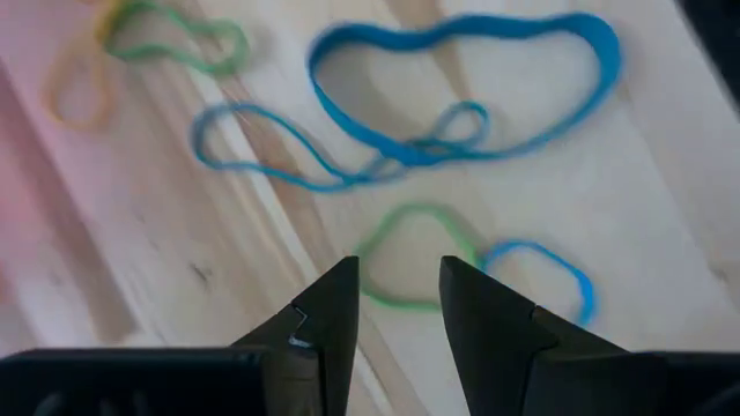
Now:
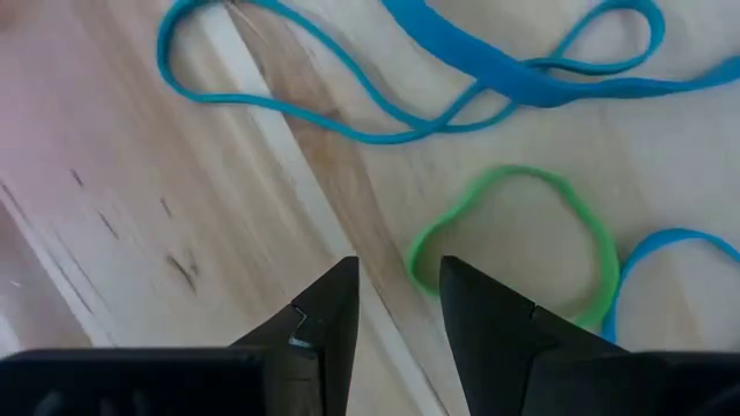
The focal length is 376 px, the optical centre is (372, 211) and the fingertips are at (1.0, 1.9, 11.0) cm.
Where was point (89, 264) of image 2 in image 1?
[143, 271]
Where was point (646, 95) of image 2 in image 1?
[482, 157]
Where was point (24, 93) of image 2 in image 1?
[111, 166]
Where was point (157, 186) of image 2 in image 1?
[187, 222]
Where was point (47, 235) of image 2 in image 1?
[118, 253]
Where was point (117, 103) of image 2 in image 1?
[166, 171]
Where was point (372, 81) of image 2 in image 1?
[320, 154]
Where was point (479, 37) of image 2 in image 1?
[379, 131]
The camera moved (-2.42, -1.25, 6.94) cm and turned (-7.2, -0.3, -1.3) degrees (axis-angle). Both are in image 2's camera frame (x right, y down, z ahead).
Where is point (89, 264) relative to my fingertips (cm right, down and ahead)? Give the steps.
Match in image 1: (143, 271)
Lens distortion: small
Without the rotation = (143, 271) rotated by (7.2, 0.3, 1.3) degrees = (147, 218)
Shift in x = 147 - 89 = 58 px
Pixels from centre = 147 - 372 = -225 px
Depth = (focal length * move right - pixels from centre * move ahead) / shift = (376 * (-2.42) - (-225) * 6.94) / 58 = (-909.92 - (-1561.5)) / 58 = 651.58 / 58 = 11.2 cm
Right of the camera ≈ -8.6 cm
Down from the camera ≈ 1.6 cm
From the fingertips = (right, down, depth) - fingertips = (-8.6, 1.6, 11.2) - (1.0, 1.9, 11.0) = (-9.6, -0.3, 0.2) cm
Is that point where the fingertips would close? no
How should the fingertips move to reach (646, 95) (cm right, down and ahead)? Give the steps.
Match in image 1: (482, 157)
Lens distortion: small
Without the rotation = (482, 157) rotated by (7.2, 0.3, 1.3) degrees = (489, 110)
Shift in x = 489 - 646 = -157 px
Pixels from centre = 489 - 372 = 117 px
Depth = (focal length * move right - pixels from centre * move ahead) / shift = (376 * (-2.42) - 117 * 6.94) / (-157) = (-909.92 - 811.98) / (-157) = -1721.9 / (-157) = 11.0 cm
Right of the camera ≈ 8.2 cm
Down from the camera ≈ -3.5 cm
From the fingertips = (right, down, depth) - fingertips = (8.2, -3.5, 11.0) - (1.0, 1.9, 11.0) = (7.2, -5.4, 0.0) cm
Is that point where the fingertips would close? no
